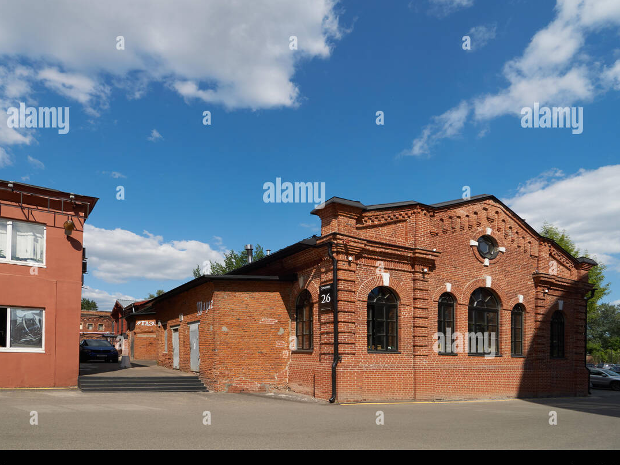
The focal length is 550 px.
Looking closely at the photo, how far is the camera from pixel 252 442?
8.98m

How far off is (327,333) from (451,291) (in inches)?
223

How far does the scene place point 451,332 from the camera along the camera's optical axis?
2060 centimetres

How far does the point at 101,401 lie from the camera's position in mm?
14769

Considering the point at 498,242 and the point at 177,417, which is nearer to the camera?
the point at 177,417

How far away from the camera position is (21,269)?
56.7 ft

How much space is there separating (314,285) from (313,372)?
112 inches

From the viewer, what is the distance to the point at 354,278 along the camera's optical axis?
17.9 meters

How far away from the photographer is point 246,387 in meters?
19.3

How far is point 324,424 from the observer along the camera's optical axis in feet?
39.4

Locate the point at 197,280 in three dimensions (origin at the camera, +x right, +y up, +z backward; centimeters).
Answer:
(-413, -175, -2028)

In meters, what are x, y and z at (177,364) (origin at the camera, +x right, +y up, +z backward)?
(-5.77, -5.78, -24.16)

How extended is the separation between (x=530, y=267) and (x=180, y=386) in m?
15.1

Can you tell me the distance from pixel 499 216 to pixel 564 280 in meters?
5.12

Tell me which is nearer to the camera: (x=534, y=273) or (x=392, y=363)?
(x=392, y=363)

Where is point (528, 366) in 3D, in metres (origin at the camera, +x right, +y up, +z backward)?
(9.01, -5.51, -23.25)

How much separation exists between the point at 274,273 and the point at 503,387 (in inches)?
395

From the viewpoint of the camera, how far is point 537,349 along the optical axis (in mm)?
23631

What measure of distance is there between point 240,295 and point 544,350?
44.0ft
